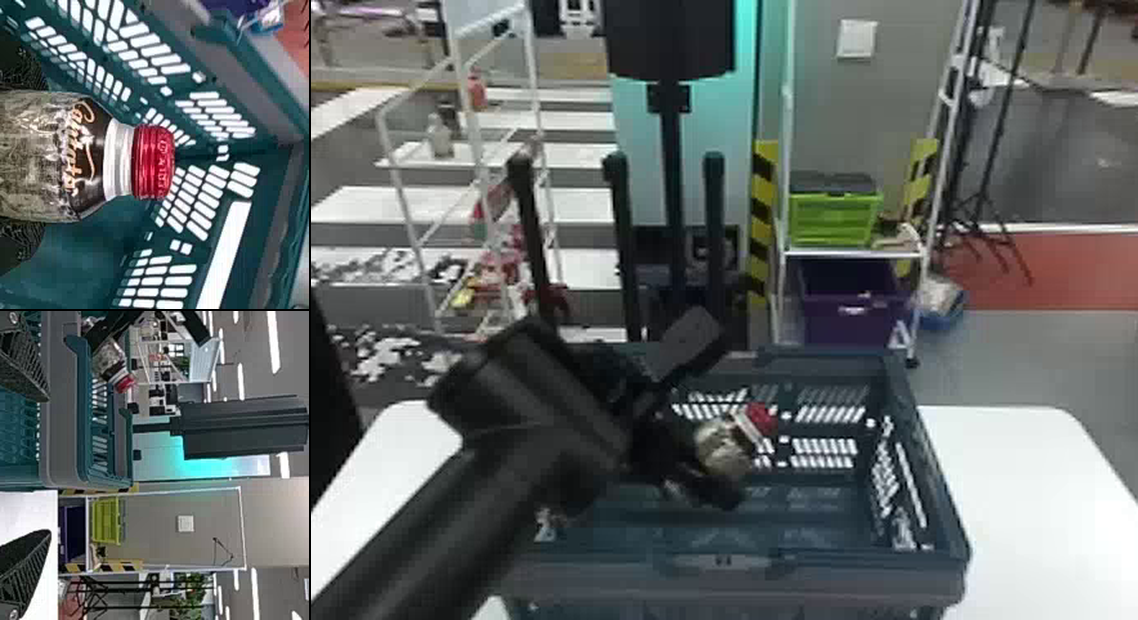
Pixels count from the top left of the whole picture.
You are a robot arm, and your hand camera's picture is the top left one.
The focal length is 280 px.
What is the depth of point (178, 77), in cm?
28.8
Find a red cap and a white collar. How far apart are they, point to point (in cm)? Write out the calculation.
Red cap: at (153, 160), depth ≈ 14.7 cm
White collar: at (117, 159), depth ≈ 14.7 cm
Gap in the image plane ≈ 1.9 cm
Depth gap = 14.7 − 14.7 = 0.0 cm
Distance = √(gap in the image plane² + depth gap²) = √(1.9² + 0.0²) = 1.9 cm
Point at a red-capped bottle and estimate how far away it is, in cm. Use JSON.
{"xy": [5, 155], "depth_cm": 14.0}
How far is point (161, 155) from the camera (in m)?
0.149
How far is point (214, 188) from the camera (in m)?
0.364
